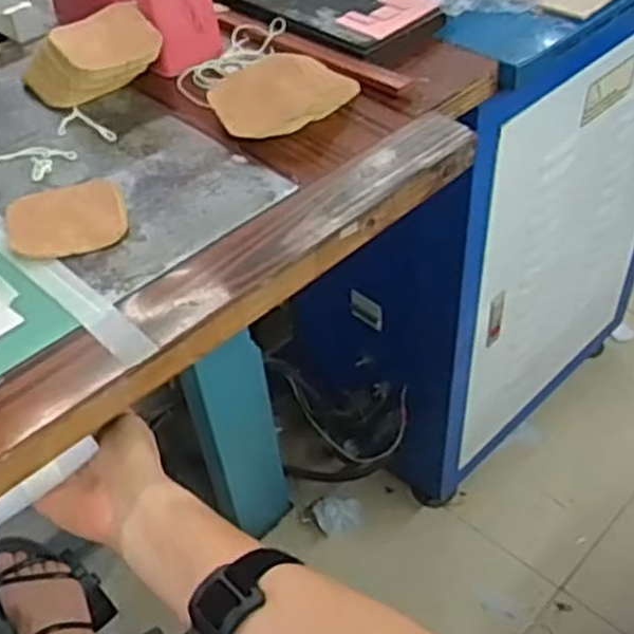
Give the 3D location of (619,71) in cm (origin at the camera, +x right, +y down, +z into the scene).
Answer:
(34.6, -28.0, 93.8)

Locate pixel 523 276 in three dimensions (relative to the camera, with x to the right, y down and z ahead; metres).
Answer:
(0.271, -0.053, 1.068)

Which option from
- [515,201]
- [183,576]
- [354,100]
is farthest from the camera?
[515,201]

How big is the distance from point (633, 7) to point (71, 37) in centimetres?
54.5

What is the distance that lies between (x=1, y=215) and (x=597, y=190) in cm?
76.8

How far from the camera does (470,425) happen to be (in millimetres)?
1215

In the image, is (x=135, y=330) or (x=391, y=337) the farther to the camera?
(x=391, y=337)

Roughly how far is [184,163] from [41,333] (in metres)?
0.196

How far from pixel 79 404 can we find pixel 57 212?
18.3cm

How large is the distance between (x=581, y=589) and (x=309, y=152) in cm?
105.2

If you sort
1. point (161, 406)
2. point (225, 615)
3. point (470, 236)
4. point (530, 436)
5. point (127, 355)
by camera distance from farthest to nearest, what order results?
point (530, 436)
point (161, 406)
point (470, 236)
point (127, 355)
point (225, 615)

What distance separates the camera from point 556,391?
4.881 feet

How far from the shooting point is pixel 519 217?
3.314 feet

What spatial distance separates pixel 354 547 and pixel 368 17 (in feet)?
2.625

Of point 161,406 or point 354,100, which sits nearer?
point 354,100

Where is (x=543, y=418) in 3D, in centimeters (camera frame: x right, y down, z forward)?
(40.9, 18.4, 145.6)

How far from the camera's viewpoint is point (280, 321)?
1219 mm

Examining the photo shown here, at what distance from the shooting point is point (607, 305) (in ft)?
4.647

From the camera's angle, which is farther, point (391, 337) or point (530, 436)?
point (530, 436)

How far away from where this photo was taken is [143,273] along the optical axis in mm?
563

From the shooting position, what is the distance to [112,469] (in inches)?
20.29

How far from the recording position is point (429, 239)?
36.93 inches

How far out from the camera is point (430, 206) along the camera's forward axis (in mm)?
907
